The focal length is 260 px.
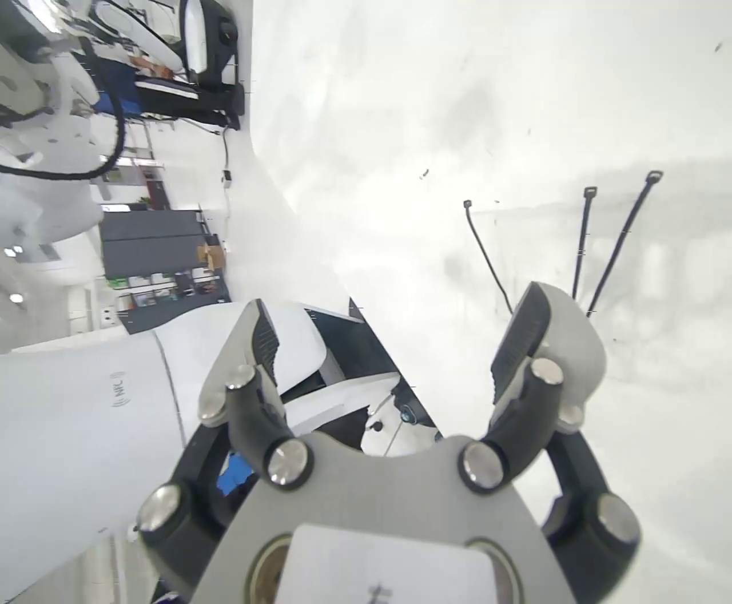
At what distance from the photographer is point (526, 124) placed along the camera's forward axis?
16.6 cm

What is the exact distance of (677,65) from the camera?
117 millimetres

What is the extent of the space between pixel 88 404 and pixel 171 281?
5.006 m

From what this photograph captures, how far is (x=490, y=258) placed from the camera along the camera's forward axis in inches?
7.98

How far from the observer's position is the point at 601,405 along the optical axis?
167mm

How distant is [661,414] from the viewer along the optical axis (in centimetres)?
14.6

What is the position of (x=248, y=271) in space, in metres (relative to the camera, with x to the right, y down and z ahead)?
(-1.791, -0.143, 3.258)

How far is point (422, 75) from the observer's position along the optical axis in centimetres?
21.3

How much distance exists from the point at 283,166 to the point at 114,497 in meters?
0.464

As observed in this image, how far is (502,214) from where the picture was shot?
0.189 metres

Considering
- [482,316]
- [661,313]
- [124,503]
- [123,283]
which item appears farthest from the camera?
[123,283]

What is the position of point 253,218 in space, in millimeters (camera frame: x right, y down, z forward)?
(-1457, -697, 2751)

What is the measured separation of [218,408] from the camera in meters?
0.073

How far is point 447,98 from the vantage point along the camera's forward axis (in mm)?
201

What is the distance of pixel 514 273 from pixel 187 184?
19.171ft

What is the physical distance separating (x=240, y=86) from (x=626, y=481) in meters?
3.111

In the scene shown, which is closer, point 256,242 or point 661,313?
point 661,313

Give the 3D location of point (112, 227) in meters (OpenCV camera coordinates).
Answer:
(-4.006, -0.795, 3.712)

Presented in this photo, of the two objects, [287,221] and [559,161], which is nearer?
[559,161]

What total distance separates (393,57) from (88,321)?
19.953 ft

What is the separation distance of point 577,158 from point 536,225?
4.3cm

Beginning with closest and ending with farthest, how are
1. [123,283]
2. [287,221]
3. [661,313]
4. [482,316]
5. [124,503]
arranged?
[661,313] < [482,316] < [124,503] < [287,221] < [123,283]

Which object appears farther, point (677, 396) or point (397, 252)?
point (397, 252)
